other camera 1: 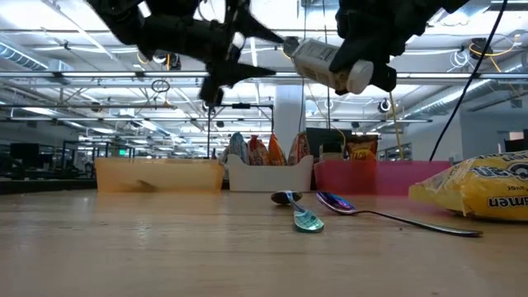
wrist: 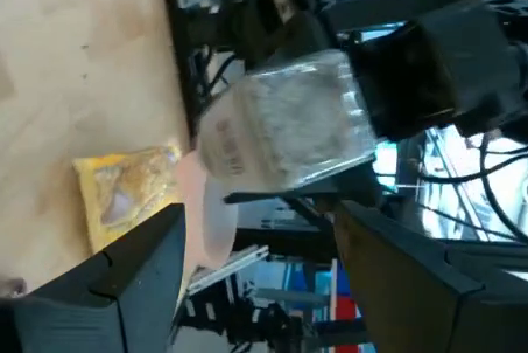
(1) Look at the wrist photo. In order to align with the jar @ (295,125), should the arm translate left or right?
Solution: Right, that's it.
